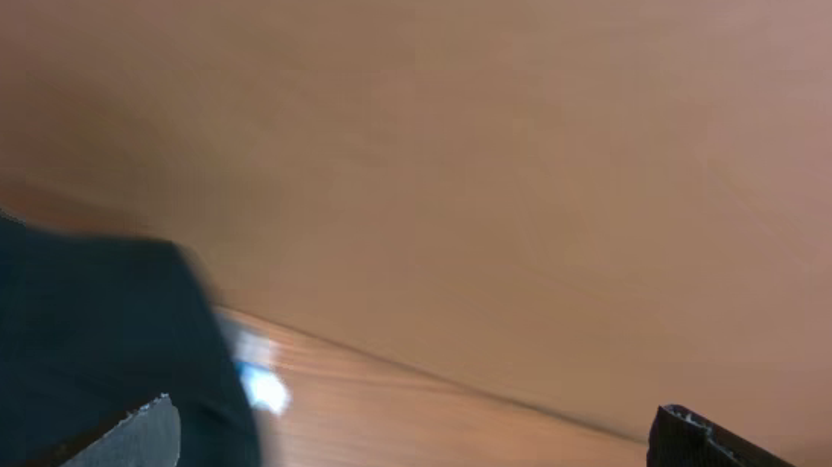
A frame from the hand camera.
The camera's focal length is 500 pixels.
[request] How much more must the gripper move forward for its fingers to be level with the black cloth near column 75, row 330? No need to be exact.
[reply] 137 mm.
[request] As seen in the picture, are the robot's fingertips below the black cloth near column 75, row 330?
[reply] Yes.
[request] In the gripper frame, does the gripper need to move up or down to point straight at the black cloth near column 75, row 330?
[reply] Down.
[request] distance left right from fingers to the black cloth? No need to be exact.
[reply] Left: 176 mm.
